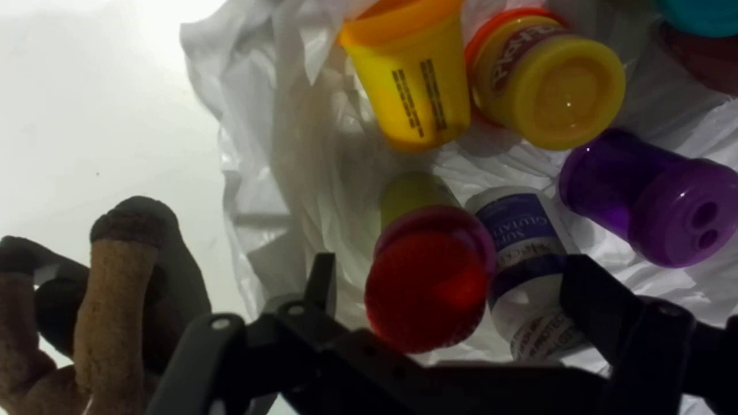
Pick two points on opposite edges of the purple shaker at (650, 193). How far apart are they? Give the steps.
True size ≈ 4.3 cm
Opposite edges: (632, 248), (666, 150)
Apparent size = √((666 - 632)² + (248 - 150)²) = 104 px
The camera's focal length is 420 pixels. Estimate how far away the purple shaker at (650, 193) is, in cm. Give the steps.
Depth = focal length · true size / apparent size = 420 · 4.3 / 104 = 17.4 cm
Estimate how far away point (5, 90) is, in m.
0.186
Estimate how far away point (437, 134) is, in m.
0.168
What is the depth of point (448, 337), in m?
0.151
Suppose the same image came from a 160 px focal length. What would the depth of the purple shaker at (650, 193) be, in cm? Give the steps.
Depth = focal length · true size / apparent size = 160 · 4.3 / 104 = 6.6 cm
